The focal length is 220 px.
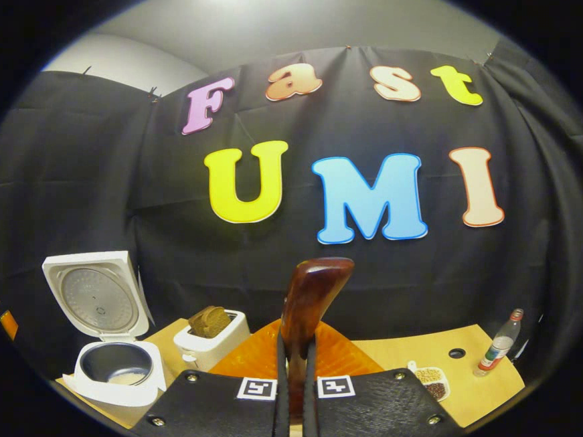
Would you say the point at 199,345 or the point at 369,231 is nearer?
the point at 199,345

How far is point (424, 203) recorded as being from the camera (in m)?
0.58

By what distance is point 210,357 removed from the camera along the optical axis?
0.36m

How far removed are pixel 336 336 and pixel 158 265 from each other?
104.9 centimetres

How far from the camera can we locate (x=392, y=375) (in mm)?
57

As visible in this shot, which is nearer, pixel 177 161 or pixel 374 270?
pixel 374 270

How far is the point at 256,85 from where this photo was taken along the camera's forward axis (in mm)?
769

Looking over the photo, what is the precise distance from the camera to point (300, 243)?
0.70 m

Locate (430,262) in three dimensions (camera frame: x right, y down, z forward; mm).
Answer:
(438, 153, 564)

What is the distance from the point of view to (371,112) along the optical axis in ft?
2.10

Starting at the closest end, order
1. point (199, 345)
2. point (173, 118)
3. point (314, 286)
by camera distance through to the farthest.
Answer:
1. point (314, 286)
2. point (199, 345)
3. point (173, 118)

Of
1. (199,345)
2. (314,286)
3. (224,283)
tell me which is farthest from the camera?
(224,283)

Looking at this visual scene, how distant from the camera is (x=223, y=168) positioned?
0.78m

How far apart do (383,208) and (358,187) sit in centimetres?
11.0

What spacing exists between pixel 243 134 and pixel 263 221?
1.300ft

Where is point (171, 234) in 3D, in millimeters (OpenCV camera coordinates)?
(-539, 76, 859)

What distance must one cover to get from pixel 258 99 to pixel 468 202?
2.981ft

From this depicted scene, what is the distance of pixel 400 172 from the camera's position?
0.61m

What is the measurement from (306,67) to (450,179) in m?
0.77

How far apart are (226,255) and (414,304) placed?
0.70 metres

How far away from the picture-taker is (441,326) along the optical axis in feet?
1.72

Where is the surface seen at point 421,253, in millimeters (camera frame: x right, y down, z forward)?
(406, 119, 576)

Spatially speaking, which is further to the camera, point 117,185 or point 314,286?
point 117,185
